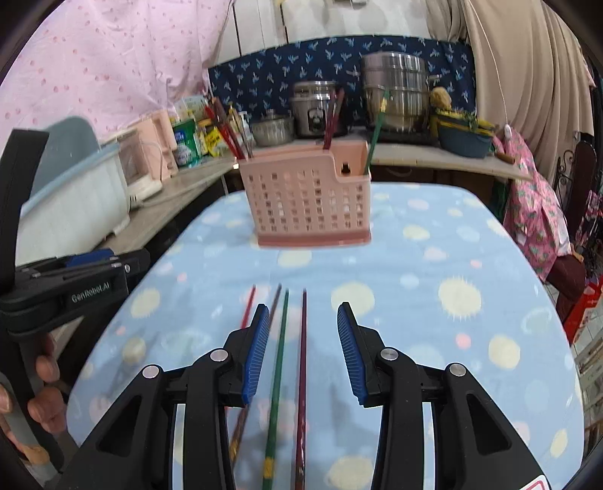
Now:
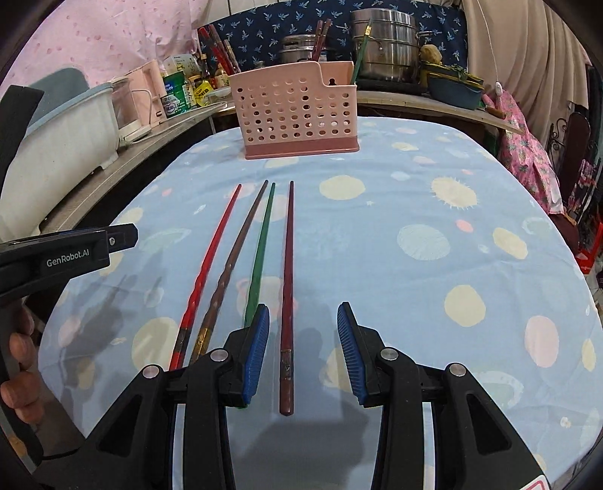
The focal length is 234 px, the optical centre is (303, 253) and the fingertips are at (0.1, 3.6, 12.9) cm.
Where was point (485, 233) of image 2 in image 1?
[482, 345]
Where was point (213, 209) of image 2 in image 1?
[230, 313]
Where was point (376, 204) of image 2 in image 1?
[384, 321]
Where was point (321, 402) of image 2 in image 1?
out of view
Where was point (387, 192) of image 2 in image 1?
[395, 306]
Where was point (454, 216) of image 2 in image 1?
[455, 329]
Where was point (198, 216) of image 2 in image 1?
[215, 320]
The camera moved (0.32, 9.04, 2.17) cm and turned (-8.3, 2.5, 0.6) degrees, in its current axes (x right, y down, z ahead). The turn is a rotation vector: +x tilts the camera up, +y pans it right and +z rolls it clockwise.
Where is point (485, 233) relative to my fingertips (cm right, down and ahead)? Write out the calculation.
Match in image 1: (482, 345)
Lens distortion: too large to triangulate
Estimated depth ≈ 18.2 cm
Right of the camera ≈ 18.4 cm
Down from the camera ≈ -2.0 cm
From the fingertips = (right, down, depth) - fingertips = (18.4, -2.0, 18.2) - (0.1, 3.6, 12.9) = (18.3, -5.6, 5.3) cm
Between the fingers? no
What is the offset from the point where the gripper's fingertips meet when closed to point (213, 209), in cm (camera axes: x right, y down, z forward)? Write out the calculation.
Match in image 1: (230, 313)
Lens distortion: too large to triangulate
Estimated depth ≈ 26.3 cm
Right of the camera ≈ -10.8 cm
Down from the camera ≈ -5.3 cm
From the fingertips = (right, down, depth) - fingertips = (-10.8, -5.3, 26.3) - (0.1, 3.6, 12.9) = (-10.9, -8.9, 13.4) cm
Between the fingers? no
